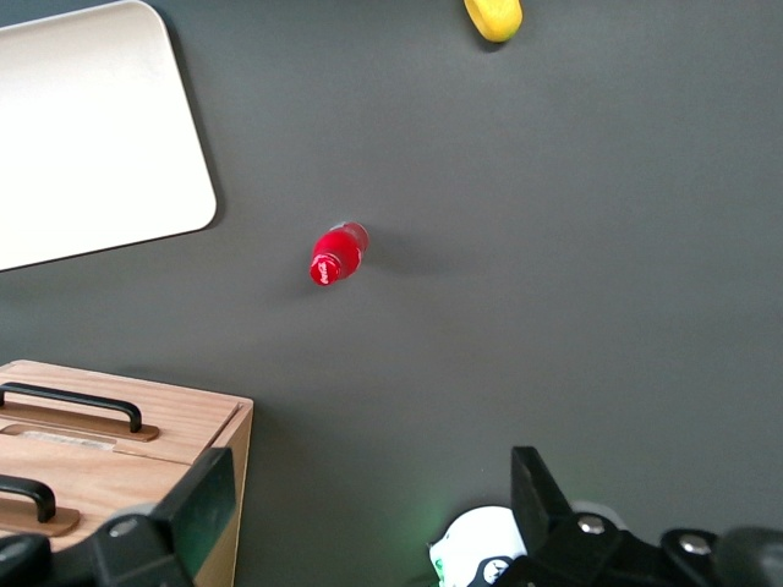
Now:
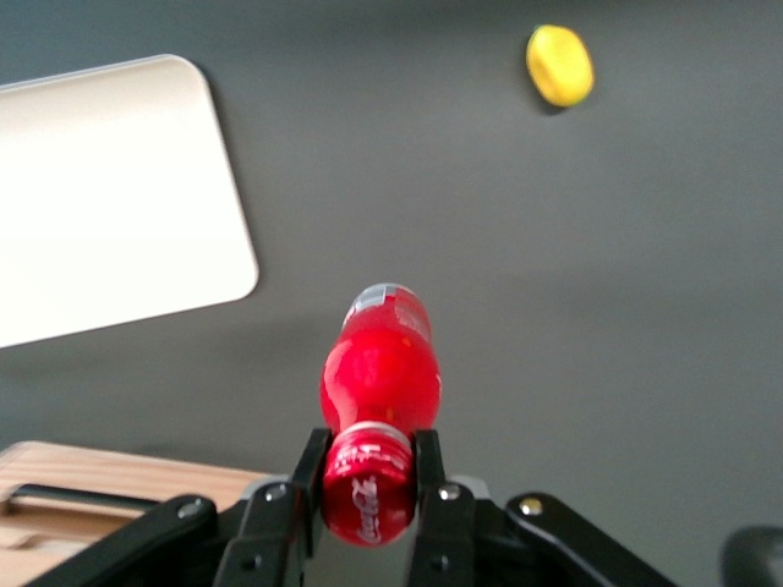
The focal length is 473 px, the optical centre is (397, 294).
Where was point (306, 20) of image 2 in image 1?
out of view
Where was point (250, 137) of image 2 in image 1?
[207, 77]
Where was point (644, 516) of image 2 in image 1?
[593, 448]
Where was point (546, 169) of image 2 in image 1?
[485, 104]
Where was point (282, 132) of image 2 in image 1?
[236, 72]
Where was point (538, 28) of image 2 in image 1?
out of view
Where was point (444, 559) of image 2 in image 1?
on the gripper
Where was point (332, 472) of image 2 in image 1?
moved
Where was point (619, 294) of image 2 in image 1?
[561, 226]
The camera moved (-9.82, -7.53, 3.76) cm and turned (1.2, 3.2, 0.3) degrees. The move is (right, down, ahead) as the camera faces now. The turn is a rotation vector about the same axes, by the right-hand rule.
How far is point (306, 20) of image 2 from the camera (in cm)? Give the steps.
Match in image 1: out of view, so can't triangulate
Estimated depth ≈ 49.3 cm
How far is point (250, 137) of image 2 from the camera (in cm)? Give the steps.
Match in image 1: (207, 77)
Lens distortion: small
Without the rotation = (207, 77) rotated by (-1.2, -3.2, -0.3) degrees = (176, 85)
Shift in x = 176 − 250 = -74 px
Pixels from centre = 176 − 397 = -221 px
Depth = (focal length × move right − pixels from centre × move ahead) / shift = (473 × (-9.82) − (-221) × 3.76) / (-74) = (-4644.86 − (-830.96)) / (-74) = -3813.9 / (-74) = 51.5 cm
